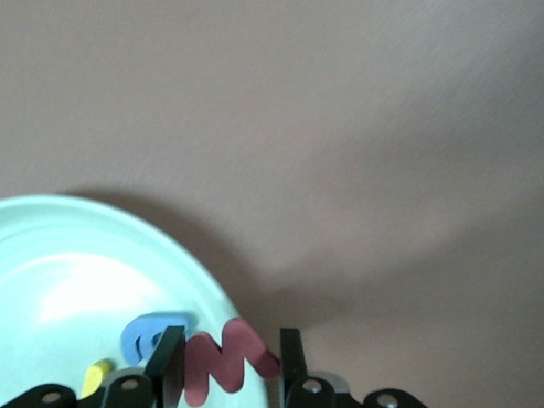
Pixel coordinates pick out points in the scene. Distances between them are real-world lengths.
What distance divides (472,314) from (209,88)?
161 millimetres

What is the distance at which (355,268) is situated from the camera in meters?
0.201

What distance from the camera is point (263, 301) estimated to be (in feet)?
0.673

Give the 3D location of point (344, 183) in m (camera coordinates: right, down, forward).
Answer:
(0.034, -0.009, 0.200)

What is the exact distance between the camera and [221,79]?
0.669ft

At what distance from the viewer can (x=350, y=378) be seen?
7.98 inches

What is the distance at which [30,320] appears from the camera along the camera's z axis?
0.214m

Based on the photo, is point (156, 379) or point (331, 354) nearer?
point (156, 379)

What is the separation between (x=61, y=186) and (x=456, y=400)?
21.7 centimetres

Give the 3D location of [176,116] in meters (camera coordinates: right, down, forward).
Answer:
(-0.047, -0.043, 0.207)

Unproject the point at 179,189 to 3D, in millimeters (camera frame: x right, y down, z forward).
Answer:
(-45, -7, 207)

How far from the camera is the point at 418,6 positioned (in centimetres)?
19.4

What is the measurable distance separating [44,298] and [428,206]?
193mm

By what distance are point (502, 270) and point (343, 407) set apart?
0.387ft

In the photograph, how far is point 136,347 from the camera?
0.200 meters

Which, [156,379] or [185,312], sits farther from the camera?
[185,312]

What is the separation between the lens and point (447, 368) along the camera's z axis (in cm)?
19.8

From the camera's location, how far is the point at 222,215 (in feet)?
0.675

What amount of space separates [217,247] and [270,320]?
43 millimetres

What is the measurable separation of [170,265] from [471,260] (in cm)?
13.7
